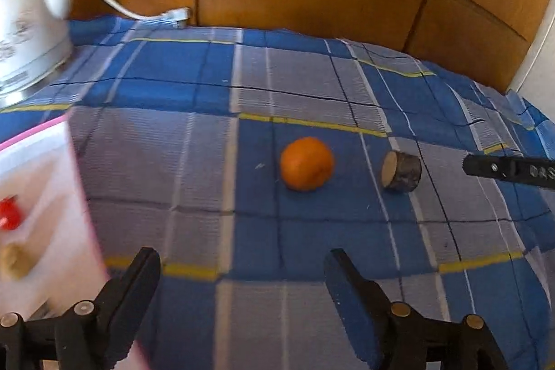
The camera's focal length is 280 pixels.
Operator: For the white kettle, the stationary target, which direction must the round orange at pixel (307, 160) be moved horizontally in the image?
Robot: Left.
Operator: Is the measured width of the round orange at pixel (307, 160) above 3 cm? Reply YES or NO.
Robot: YES.
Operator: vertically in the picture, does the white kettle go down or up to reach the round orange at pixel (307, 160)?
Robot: Down.
